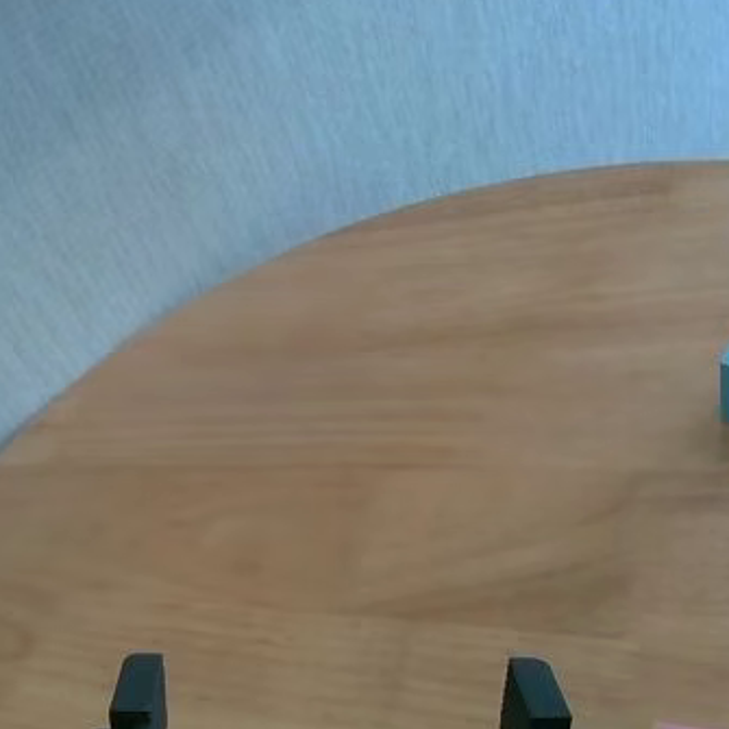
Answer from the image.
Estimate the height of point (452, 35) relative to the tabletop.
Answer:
It's 3.0 cm up.
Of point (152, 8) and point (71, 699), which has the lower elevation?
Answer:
Point (71, 699) is lower.
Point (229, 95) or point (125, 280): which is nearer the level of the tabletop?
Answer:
It's point (125, 280).
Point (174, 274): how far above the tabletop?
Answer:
Its height is 1.5 cm.
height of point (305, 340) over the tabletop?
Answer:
Its height is 0.0 cm.
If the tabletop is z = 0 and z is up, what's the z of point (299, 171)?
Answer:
Its height is 1.8 cm.
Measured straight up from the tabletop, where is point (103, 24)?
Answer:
Its height is 15.7 cm.
